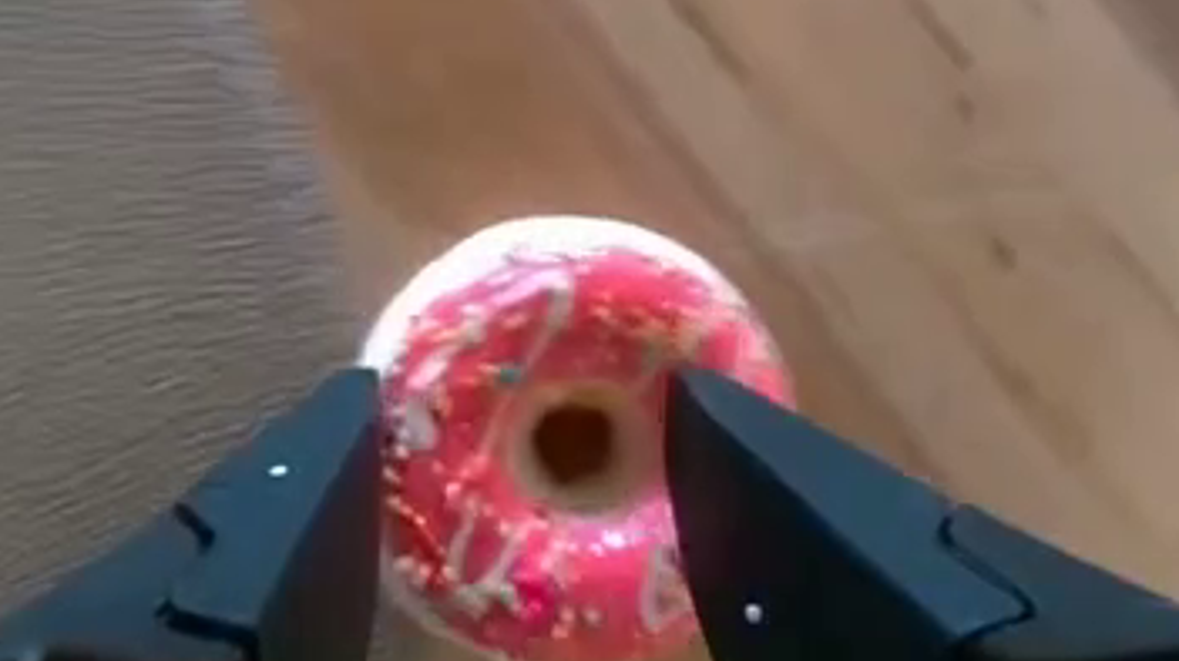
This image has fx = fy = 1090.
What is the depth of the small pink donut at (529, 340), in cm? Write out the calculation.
Physical size ≈ 4.5 cm
Edge pixels: (467, 645), (634, 228)
Size in pixels = sqrt((634 - 467)^2 + (645 - 228)^2) = 449 px
Depth = focal length * physical size / size in pixels = 1090 * 4.5 / 449 = 10.9 cm
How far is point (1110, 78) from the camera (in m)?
0.139
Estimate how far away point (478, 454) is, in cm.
10.8
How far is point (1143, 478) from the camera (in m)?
0.132
